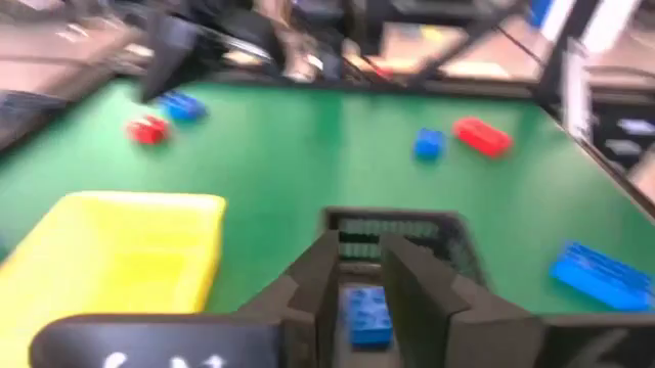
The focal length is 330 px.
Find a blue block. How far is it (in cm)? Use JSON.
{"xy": [604, 277], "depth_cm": 26.6}
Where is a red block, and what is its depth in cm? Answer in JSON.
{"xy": [476, 133], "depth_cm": 44.0}
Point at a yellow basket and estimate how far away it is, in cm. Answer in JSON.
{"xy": [117, 255], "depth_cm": 27.1}
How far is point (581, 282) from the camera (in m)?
0.276
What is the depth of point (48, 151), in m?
0.392
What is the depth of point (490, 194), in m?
0.374
